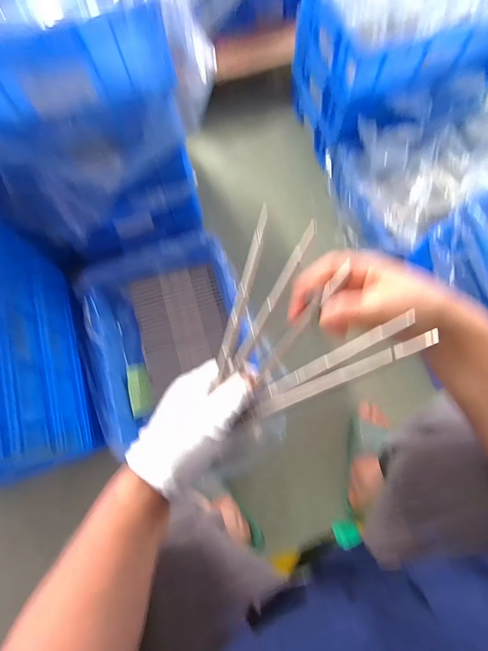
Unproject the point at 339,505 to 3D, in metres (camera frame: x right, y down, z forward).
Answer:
(0.199, 0.373, 0.673)

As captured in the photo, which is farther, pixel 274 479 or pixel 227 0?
pixel 227 0

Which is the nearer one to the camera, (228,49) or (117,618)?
(117,618)

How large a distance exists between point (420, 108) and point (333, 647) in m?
0.89

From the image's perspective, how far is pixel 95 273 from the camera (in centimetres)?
72.4

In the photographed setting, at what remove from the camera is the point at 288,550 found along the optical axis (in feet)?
2.11

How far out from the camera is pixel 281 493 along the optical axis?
0.68 m

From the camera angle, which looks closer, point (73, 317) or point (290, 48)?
point (73, 317)

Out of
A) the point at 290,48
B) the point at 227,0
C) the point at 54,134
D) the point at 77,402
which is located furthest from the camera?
the point at 290,48

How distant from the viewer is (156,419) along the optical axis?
0.878 ft

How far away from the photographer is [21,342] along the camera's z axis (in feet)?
1.65

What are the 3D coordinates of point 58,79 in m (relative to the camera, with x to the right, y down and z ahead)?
(-0.219, -0.290, 0.383)

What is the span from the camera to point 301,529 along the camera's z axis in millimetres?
650

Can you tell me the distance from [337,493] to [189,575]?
1.523ft

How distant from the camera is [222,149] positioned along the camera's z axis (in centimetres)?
92.7

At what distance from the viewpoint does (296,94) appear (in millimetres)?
902

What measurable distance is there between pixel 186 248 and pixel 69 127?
0.35 meters

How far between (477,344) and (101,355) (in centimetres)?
62.1

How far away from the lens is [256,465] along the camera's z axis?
0.70 metres

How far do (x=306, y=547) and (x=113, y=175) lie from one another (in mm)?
774

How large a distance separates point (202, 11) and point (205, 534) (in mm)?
1087

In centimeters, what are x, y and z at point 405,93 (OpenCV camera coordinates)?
(34.3, -49.2, 68.6)

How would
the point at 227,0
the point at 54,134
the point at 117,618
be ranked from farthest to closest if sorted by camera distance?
the point at 227,0 > the point at 54,134 > the point at 117,618
